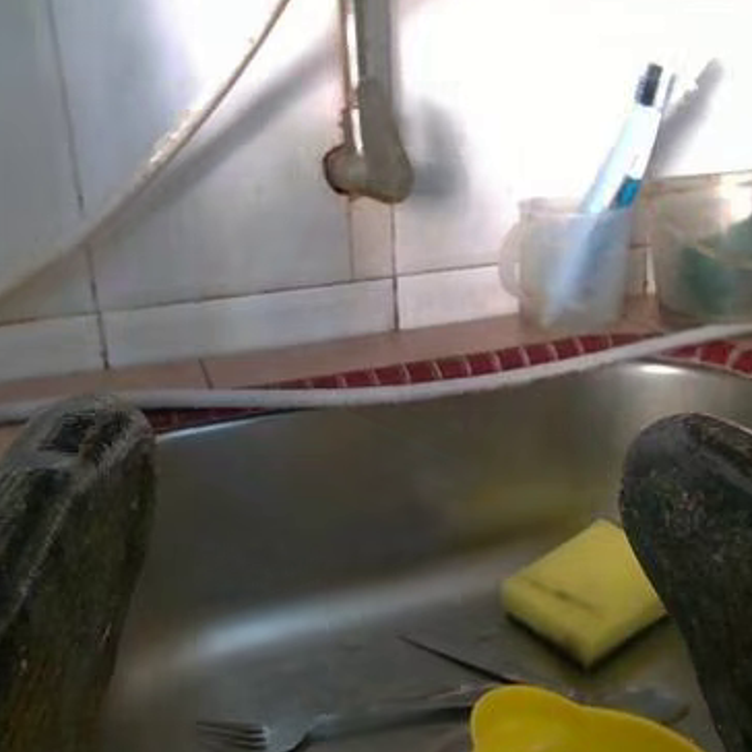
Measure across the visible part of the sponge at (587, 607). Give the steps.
True span ≈ 6.8 cm
Edge pixels: (552, 552), (613, 648)
Span in pixels = sqrt((613 - 552)^2 + (648 - 552)^2) = 114 px
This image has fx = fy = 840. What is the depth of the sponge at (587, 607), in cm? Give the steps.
Depth = focal length * true span / span in pixels = 840 * 6.8 / 114 = 50.1 cm
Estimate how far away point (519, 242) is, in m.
0.538
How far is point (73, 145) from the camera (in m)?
0.469
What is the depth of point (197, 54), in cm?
47.3
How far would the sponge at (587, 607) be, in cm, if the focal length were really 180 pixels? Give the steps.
Depth = focal length * true span / span in pixels = 180 * 6.8 / 114 = 10.7 cm
